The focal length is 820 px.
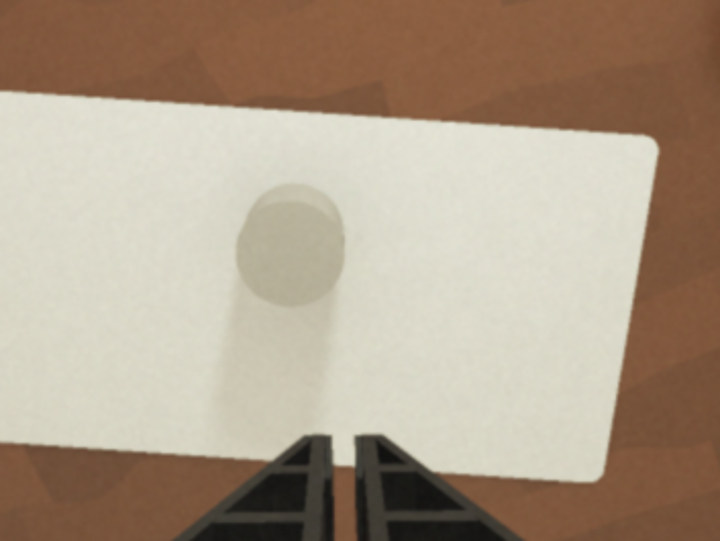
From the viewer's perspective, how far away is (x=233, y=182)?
48.8 centimetres

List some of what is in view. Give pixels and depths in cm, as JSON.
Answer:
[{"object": "cylinder", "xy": [290, 246], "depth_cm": 44.4}]

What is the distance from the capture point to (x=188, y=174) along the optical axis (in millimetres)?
485

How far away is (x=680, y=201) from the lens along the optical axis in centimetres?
50.2

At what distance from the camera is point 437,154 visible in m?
0.487

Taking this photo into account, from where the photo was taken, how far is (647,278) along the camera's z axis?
0.516 meters

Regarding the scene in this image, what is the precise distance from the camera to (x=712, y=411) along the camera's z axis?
21.35 inches

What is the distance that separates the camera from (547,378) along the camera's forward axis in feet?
1.738
